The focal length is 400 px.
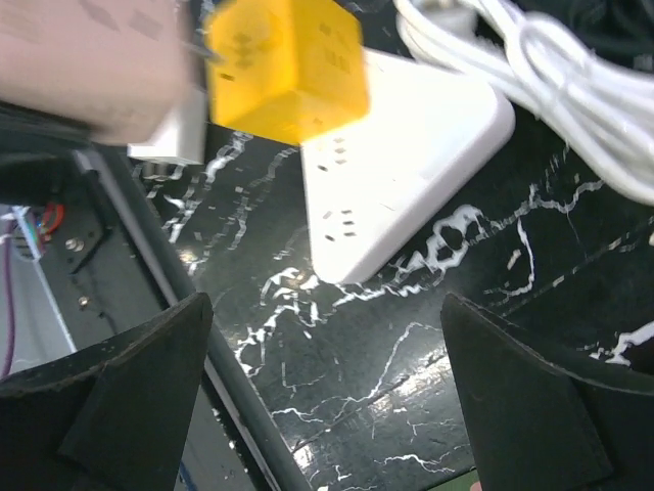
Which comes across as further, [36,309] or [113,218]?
[36,309]

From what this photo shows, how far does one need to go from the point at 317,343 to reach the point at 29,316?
0.356 meters

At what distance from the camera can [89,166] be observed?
1.276ft

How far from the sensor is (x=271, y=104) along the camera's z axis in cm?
18.8

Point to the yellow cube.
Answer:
(286, 67)

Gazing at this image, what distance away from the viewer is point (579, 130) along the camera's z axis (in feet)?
0.598

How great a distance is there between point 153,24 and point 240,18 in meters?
0.077

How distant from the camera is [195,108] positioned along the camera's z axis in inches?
12.09

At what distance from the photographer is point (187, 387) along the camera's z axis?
123mm

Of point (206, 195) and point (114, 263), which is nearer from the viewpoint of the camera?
point (206, 195)

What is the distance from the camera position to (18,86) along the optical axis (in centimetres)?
10.9

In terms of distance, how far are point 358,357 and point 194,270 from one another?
15.4cm

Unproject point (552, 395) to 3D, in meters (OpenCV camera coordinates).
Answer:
(0.042, 0.027, 0.074)

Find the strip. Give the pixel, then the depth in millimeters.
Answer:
(410, 153), 202 millimeters

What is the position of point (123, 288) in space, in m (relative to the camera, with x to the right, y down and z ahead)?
(-0.189, 0.036, 0.362)

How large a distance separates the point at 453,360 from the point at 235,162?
0.232 m

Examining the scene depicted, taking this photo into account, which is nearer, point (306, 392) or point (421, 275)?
point (421, 275)

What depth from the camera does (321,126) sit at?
22.2 cm

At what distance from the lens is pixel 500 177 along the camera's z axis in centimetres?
22.3
